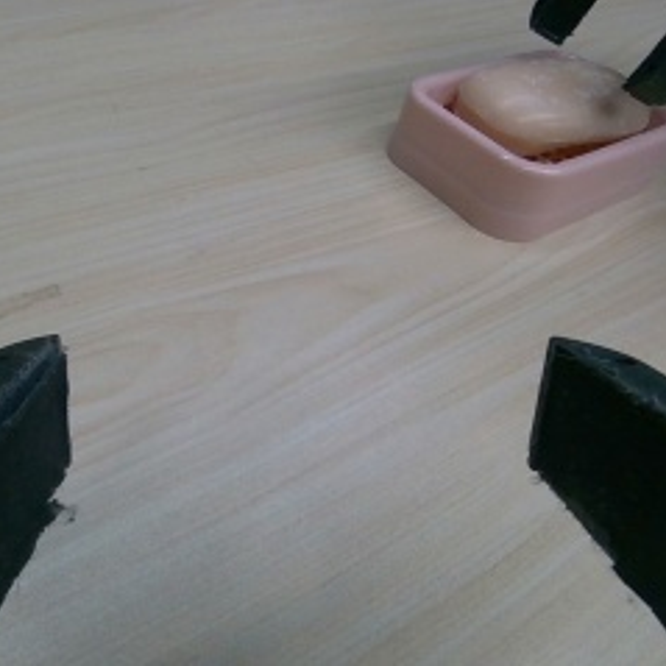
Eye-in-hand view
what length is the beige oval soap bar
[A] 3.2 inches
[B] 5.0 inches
[A]
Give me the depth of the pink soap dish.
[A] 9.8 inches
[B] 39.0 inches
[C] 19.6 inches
[A]
